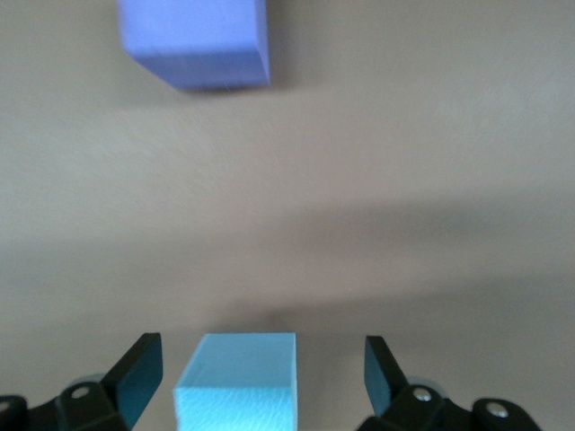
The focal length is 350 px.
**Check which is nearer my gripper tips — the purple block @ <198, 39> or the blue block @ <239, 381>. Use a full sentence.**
Relative to the fingertips, the closer of the purple block @ <198, 39> and the blue block @ <239, 381> is the blue block.

